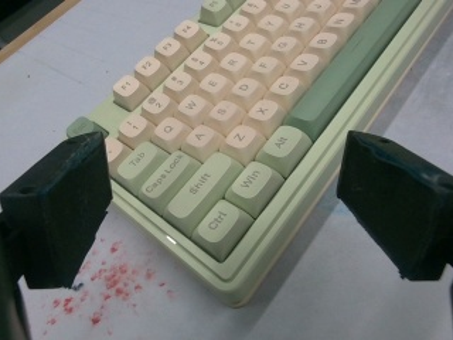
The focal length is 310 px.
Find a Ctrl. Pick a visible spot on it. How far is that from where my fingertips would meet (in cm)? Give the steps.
Where the fingertips would meet: pixel (223, 157), depth ~ 10.8 cm
Ctrl: pixel (218, 225), depth ~ 12.7 cm
Ahead = object depth - fingertip depth = 12.7 - 10.8 = 1.9 cm
Right of the fingertips ~ -0.1 cm
Down from the fingertips ~ 2.8 cm
Total distance = sqrt(ahead**2 + right**2 + down**2) = sqrt(1.9**2 + (-0.1)**2 + 2.8**2) = 3.4 cm
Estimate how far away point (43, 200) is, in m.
0.068
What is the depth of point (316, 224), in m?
0.144
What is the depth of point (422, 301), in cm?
11.6
